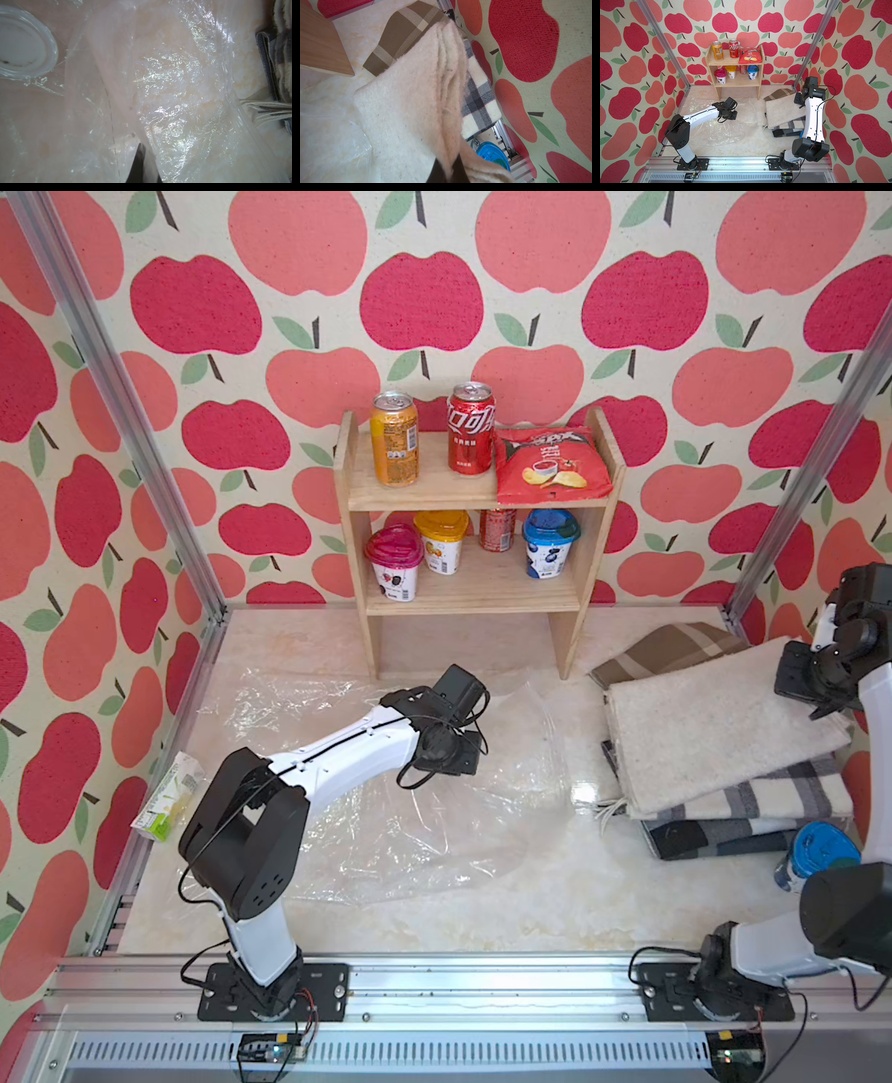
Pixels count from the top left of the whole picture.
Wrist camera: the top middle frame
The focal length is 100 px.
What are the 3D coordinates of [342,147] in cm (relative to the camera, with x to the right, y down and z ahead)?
(-35.1, 18.4, 34.4)

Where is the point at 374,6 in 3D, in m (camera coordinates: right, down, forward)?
(-0.265, -0.287, 0.379)

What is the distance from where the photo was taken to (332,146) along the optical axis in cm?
34.2

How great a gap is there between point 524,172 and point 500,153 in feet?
0.653

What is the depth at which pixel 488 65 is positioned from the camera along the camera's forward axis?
0.350 m

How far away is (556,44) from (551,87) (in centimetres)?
6.9

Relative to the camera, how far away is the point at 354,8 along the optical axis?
0.389m

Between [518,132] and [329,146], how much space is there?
627 millimetres

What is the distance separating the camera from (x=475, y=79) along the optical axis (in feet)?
0.957

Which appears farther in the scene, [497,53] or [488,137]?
[488,137]

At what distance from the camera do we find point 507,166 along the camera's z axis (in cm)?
26.3

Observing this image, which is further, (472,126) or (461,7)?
(461,7)

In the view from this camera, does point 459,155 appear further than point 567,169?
No

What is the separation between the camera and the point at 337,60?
0.316m

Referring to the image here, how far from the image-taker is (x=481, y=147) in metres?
0.273

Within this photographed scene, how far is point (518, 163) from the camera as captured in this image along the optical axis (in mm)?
365

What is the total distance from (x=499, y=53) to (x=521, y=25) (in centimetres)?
8.7

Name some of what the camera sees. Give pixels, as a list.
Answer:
- scarf (410, 95)
